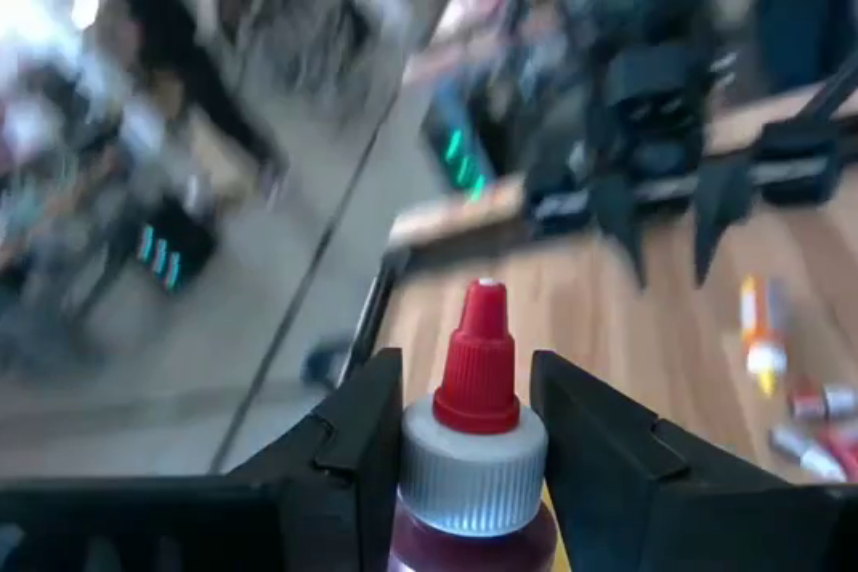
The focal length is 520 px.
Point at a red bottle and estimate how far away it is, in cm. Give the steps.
Location: (472, 526)
Opposite edges: (403, 426), (542, 426)
Size in pixels = 542 - 403 = 139 px
Real size ~ 2.4 cm
Distance = focal length * real size / size in pixels = 520 * 2.4 / 139 = 9.0 cm
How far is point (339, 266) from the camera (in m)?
2.79
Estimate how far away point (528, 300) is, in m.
0.66
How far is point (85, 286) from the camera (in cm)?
347.7
